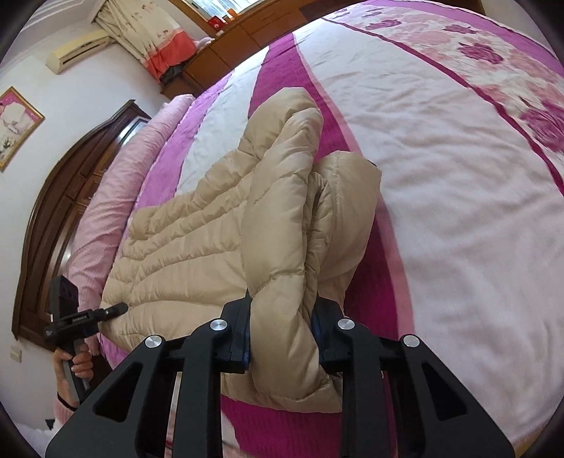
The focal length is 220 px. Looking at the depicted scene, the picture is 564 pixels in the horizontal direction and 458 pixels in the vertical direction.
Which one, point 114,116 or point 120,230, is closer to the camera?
point 120,230

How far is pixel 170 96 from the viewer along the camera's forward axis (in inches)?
73.80

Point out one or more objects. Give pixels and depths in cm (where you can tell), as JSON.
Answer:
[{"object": "jacket", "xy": [197, 240]}, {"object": "pink knitted blanket", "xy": [116, 197], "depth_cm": 78.7}, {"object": "bed cover", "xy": [457, 211], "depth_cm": 13.9}, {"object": "dark wooden headboard", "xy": [71, 197]}]

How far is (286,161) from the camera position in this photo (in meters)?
0.122

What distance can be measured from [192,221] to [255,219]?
0.187 meters

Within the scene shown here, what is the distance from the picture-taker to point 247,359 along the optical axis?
66 millimetres

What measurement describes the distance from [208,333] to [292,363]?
34mm

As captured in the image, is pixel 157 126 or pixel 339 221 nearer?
pixel 339 221

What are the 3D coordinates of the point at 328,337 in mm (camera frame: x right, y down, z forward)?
(18, 41, 75)

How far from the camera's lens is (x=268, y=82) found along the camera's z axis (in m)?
0.544

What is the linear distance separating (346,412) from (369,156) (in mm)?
236

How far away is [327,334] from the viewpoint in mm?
76

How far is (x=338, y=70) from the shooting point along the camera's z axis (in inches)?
13.53

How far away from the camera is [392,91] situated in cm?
23.7

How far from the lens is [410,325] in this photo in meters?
0.130

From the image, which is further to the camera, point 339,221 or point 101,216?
point 101,216

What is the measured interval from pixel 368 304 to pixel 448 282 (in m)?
0.068

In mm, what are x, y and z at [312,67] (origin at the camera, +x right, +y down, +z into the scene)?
(79, -400, 422)
